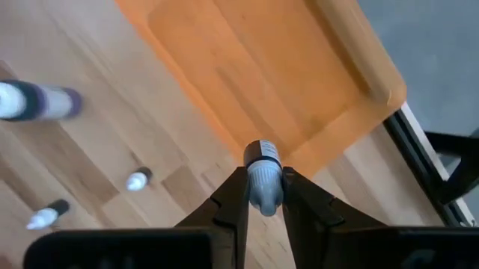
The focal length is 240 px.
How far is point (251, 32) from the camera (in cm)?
28.6
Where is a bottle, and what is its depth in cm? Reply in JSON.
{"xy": [32, 101], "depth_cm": 19.8}
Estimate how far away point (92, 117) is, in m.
0.274
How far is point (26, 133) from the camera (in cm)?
26.6
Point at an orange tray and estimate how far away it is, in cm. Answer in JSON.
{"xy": [280, 64], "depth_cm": 29.5}
